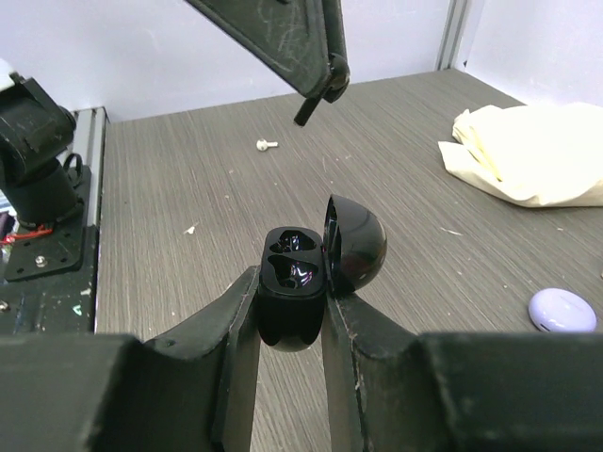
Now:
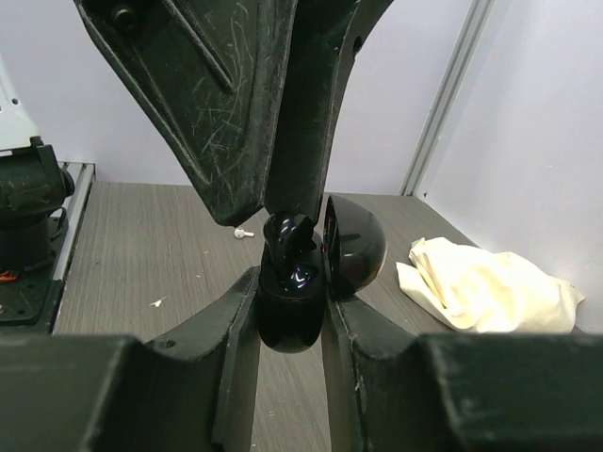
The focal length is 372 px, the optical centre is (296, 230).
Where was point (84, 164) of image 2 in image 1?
[93, 109]
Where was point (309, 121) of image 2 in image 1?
moved
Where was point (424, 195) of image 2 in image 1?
[464, 64]
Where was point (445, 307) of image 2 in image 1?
[500, 180]
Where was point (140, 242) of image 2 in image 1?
[163, 174]
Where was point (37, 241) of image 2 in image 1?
[59, 191]
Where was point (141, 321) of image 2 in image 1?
[178, 250]
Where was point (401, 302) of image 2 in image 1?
[450, 185]
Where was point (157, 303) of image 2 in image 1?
[191, 230]
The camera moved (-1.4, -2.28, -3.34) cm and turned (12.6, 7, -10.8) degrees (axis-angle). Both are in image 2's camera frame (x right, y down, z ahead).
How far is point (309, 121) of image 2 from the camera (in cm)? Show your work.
Same point in image 1: it moved, so can't triangulate
Depth by eye ~ 12.5 cm
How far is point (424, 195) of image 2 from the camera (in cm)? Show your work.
Same point in image 1: (464, 64)
Lens distortion: small
Corrected for the turn = (464, 64) rotated by (-12.6, -7, 10.8) degrees = (422, 186)
Shift in y = 186 - 195 = -9 px, too small to triangulate
Depth by eye ~ 92.3 cm
